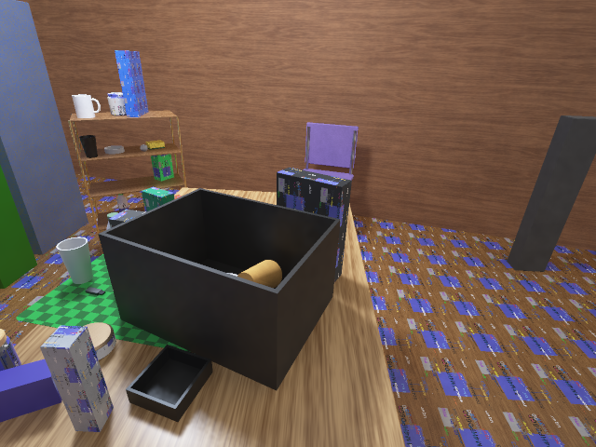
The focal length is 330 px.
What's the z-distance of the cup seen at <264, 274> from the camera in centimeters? 75.3 cm.
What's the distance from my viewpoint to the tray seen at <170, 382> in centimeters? 60.8 cm.
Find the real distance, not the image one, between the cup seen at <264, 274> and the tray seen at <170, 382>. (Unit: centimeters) 27.6 cm.
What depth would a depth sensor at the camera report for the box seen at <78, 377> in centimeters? 47.0 cm.
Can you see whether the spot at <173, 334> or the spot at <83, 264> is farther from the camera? The spot at <83, 264>.
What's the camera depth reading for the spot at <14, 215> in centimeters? 204.8 cm.
